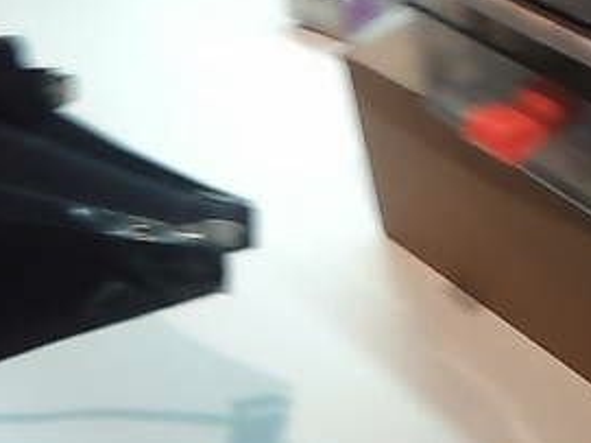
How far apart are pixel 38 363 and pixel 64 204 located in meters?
0.21

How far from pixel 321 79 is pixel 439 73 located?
0.23m

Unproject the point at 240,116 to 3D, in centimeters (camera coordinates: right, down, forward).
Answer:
(-2.9, -5.6, 53.5)

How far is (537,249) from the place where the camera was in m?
0.33

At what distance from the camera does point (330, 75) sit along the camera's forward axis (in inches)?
21.69

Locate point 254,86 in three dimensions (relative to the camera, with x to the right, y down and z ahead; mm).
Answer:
(-23, -75, 557)

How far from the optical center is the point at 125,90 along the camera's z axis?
1.907 feet

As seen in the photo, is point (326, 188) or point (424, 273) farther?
point (326, 188)

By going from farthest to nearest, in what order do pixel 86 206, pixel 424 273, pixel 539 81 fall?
1. pixel 424 273
2. pixel 539 81
3. pixel 86 206

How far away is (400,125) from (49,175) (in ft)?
0.54

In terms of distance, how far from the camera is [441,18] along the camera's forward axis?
0.30m

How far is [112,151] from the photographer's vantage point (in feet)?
0.80

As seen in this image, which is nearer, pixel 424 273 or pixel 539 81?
pixel 539 81

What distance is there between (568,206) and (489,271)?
0.07 metres

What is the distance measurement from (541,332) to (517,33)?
0.428 ft

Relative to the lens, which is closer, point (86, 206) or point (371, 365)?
point (86, 206)

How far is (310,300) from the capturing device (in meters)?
0.41

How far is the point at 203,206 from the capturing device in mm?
230

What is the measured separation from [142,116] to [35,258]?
341mm

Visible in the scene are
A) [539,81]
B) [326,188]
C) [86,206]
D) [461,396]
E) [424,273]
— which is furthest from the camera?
[326,188]

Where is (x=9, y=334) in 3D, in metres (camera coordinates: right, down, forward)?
(-0.059, 0.023, 0.224)

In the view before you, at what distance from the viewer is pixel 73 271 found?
222 millimetres

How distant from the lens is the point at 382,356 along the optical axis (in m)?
0.38
